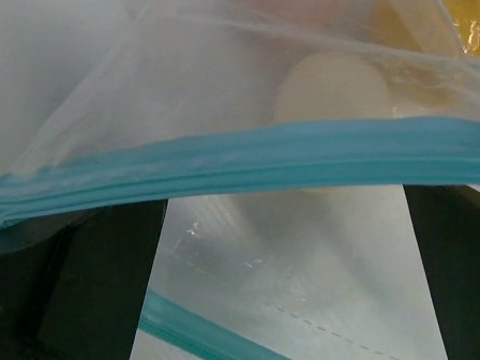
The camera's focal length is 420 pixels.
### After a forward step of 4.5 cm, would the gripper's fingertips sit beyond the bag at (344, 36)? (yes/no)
no

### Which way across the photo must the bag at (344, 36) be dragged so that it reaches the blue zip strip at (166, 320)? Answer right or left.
left

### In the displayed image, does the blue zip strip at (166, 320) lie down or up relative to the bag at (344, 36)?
down

